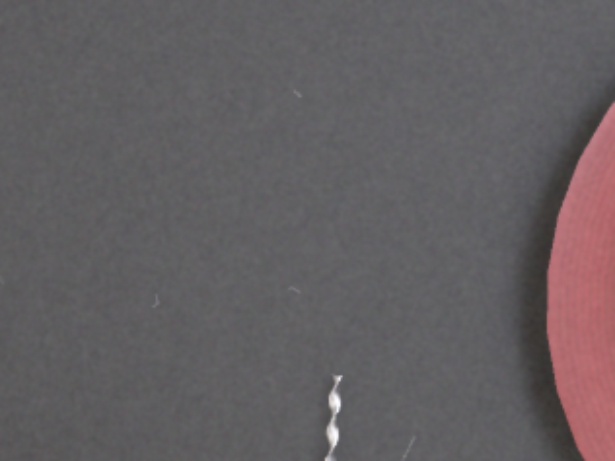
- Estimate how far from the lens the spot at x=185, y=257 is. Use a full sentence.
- From the lens, the spot at x=185, y=257 is about 354 mm away.
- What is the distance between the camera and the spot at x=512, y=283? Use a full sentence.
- Seen from the camera, the spot at x=512, y=283 lies at a depth of 356 mm.
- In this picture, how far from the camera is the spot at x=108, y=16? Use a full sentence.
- From the lens, the spot at x=108, y=16 is about 357 mm away.
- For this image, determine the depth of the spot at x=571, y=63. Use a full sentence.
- The range from the camera to the spot at x=571, y=63 is 359 mm.
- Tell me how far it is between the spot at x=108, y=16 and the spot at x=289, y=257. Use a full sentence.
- A straight line from the spot at x=108, y=16 to the spot at x=289, y=257 would be 119 mm long.
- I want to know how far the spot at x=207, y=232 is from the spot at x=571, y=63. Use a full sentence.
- The actual distance between the spot at x=207, y=232 and the spot at x=571, y=63 is close to 156 mm.
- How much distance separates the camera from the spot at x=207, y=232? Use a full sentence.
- The spot at x=207, y=232 has a depth from the camera of 355 mm.
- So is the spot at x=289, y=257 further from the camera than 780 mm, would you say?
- Nope
